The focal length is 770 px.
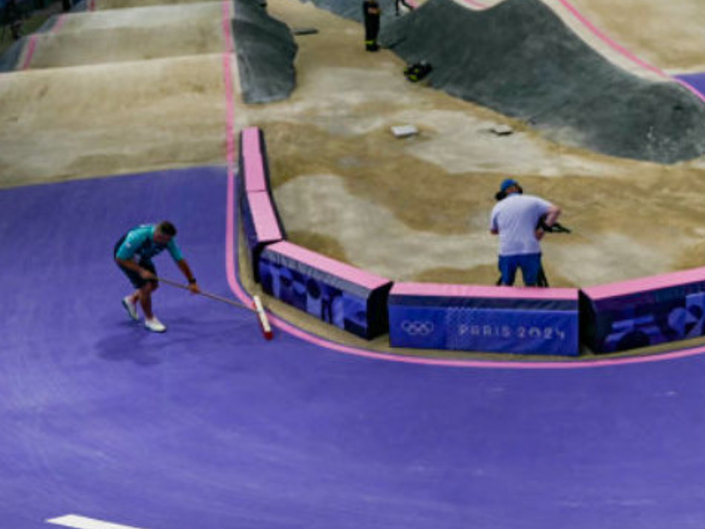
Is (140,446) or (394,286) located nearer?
(140,446)

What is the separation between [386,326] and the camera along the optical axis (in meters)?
8.58

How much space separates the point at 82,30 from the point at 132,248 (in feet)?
64.6

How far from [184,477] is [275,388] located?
164cm

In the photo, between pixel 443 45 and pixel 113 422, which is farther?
pixel 443 45

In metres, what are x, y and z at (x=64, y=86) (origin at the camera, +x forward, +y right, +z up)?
(20.03, -6.75, 4.22)

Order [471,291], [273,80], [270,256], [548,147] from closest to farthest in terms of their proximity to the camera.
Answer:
[471,291] < [270,256] < [548,147] < [273,80]

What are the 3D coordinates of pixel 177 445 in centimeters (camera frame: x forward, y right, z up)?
(668, -143, -153)

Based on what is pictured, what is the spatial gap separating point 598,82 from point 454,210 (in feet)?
19.8

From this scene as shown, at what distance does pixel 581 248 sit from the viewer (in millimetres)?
10332

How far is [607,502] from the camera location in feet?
17.5

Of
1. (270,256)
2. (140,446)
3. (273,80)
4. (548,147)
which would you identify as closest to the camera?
(140,446)

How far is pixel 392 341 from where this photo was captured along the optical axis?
837cm

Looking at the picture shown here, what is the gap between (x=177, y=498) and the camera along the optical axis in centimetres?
585

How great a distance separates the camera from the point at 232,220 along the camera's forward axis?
12693 mm

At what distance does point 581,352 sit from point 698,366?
1.20 metres

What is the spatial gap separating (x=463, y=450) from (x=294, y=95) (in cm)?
1550

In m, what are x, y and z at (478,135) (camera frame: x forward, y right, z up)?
(16.12, 2.74, 2.69)

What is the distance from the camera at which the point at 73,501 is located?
5824 millimetres

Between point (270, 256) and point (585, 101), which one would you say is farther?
point (585, 101)

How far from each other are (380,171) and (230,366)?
7.00 metres

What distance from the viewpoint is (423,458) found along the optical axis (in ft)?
20.4

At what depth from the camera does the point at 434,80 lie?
21.0 m
